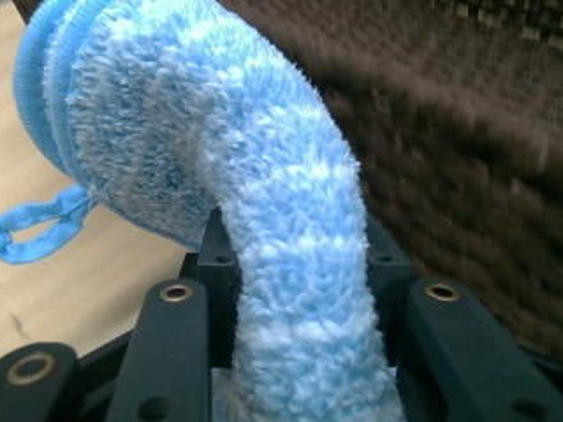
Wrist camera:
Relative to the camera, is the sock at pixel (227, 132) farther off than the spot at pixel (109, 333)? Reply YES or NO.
NO

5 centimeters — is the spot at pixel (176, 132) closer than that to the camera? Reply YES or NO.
NO

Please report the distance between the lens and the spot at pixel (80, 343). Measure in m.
0.172 meters

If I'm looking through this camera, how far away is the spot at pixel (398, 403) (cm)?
7.1 centimeters

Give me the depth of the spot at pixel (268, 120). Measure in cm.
7.4 centimeters

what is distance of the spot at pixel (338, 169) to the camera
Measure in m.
0.075 meters

